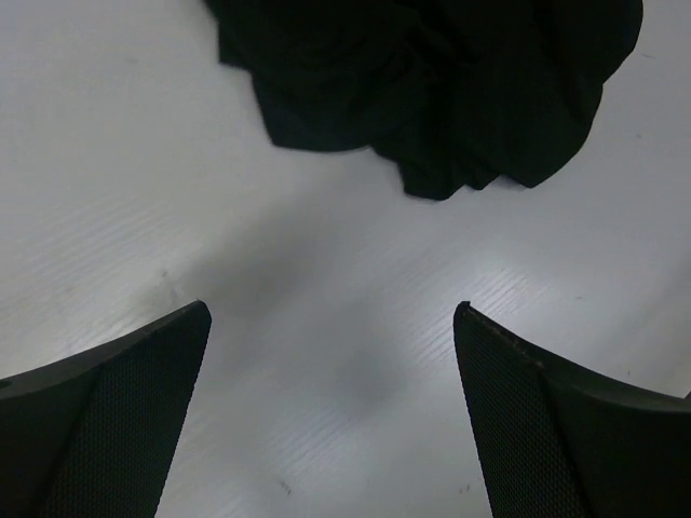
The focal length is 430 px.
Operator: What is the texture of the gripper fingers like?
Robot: Their inner faces have a fine, ribbed or mesh-like texture.
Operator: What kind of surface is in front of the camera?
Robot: A smooth, pale grey surface
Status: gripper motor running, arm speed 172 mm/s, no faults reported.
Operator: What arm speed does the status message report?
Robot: 172 mm/s
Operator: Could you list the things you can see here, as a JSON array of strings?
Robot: ["dark crumpled cloth", "pale surface", "two black gripper fingers"]
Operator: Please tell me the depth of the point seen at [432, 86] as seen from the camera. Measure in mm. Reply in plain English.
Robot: Depth: 252 millimeters.
